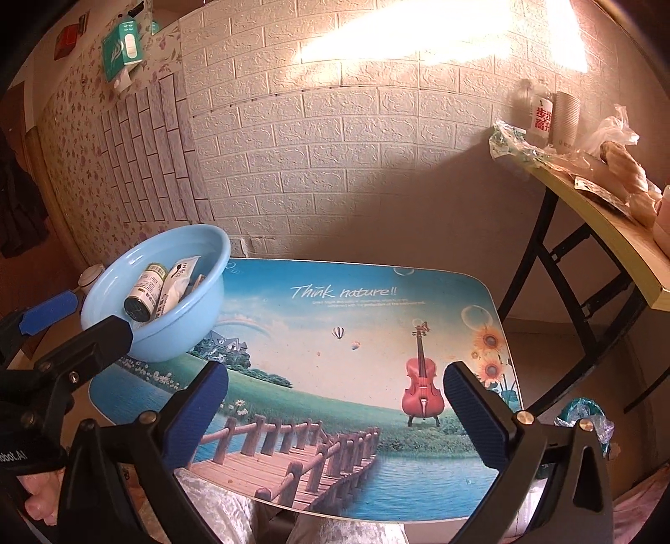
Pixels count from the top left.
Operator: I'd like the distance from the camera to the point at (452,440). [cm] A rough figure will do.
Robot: Roughly 20 centimetres
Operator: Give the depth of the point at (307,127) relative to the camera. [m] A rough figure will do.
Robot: Roughly 0.60 metres
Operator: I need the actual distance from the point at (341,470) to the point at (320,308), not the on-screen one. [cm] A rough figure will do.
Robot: Roughly 22 centimetres
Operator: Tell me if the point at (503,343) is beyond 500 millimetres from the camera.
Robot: Nope
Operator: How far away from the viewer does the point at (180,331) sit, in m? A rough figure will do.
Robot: Roughly 0.25 metres
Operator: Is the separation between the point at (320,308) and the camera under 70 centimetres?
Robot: Yep
